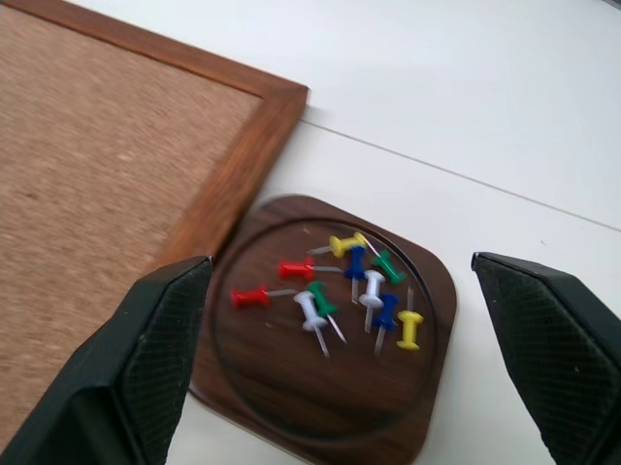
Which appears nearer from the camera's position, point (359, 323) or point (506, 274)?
point (506, 274)

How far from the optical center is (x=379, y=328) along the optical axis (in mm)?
143

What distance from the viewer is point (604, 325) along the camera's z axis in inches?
2.50

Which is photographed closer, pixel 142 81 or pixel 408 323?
pixel 408 323

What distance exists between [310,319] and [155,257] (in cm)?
6.2

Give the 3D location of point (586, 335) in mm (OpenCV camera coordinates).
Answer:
(47, 17, 63)

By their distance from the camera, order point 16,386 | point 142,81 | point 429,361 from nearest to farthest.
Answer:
point 16,386 < point 429,361 < point 142,81

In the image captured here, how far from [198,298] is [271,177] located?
101 mm

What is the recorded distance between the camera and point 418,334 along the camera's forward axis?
142mm

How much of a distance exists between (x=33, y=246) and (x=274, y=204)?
91 mm

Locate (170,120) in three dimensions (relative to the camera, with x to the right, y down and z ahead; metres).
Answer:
(-0.064, -0.053, 0.176)

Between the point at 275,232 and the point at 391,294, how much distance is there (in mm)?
54

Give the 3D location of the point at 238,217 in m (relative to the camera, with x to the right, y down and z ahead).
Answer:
(-0.028, -0.006, 0.155)

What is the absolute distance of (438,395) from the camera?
5.37 inches

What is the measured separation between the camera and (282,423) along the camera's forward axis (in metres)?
0.122

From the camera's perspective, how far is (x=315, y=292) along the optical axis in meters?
0.147

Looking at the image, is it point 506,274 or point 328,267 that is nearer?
point 506,274

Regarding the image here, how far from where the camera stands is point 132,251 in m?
0.139

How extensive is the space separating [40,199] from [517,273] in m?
0.163

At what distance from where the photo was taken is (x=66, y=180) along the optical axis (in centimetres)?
15.0

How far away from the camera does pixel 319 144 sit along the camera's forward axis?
0.196 m

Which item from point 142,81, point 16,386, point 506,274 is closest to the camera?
point 506,274

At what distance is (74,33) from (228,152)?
0.115 metres
